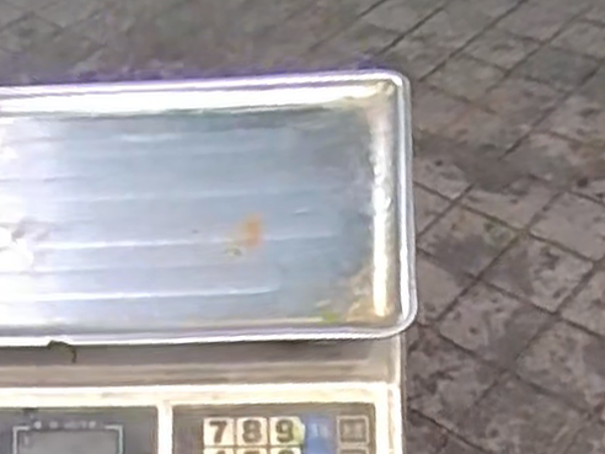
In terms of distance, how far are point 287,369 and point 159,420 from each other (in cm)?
7.2

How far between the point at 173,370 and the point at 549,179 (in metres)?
0.850

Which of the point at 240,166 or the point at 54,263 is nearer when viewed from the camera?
the point at 54,263

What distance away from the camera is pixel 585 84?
140.8 centimetres

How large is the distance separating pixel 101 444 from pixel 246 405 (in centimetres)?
8.0

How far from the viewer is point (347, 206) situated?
541 millimetres

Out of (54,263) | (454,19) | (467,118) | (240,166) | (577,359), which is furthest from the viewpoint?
(454,19)

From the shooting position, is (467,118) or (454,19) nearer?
(467,118)

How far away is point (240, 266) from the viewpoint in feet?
1.686

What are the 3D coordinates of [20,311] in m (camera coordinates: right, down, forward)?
(-0.155, 0.047, 0.509)

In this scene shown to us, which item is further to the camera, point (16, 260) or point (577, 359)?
point (577, 359)

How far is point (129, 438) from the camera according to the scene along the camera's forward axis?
48.2 centimetres

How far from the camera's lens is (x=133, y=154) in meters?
0.611

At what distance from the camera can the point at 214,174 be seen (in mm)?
586

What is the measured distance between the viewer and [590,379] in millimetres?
985

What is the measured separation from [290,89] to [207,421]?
0.806 feet

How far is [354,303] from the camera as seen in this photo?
1.579 ft

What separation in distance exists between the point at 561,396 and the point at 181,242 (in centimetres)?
58.2

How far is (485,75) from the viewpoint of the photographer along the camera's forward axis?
143.2cm

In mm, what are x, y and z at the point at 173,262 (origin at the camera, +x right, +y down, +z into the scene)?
(-74, 21, 533)

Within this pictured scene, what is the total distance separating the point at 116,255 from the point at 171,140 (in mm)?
107

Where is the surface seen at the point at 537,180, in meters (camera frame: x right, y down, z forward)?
(0.317, -0.063, 1.227)

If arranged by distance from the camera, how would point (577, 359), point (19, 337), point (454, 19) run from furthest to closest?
point (454, 19) > point (577, 359) > point (19, 337)
